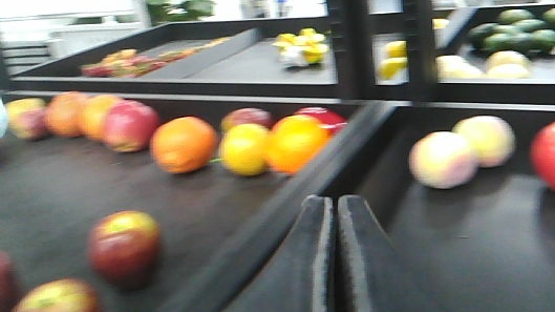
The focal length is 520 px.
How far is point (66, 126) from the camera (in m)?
1.081
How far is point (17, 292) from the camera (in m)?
0.563
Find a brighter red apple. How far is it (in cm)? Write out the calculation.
Position in the image: (131, 121)
Endpoints: (117, 150), (141, 103)
Size in pixels = sqrt((141 - 117)^2 + (150 - 103)^2) = 53 px
Real size: about 9.6 cm
Depth = focal length * real size / size in pixels = 520 * 9.6 / 53 = 94.2 cm
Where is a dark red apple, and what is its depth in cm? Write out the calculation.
Position in the image: (124, 242)
Endpoints: (124, 211), (124, 289)
Size in pixels = 289 - 211 = 78 px
Real size: about 8.3 cm
Depth = focal length * real size / size in pixels = 520 * 8.3 / 78 = 55.3 cm
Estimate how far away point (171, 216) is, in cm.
73.4
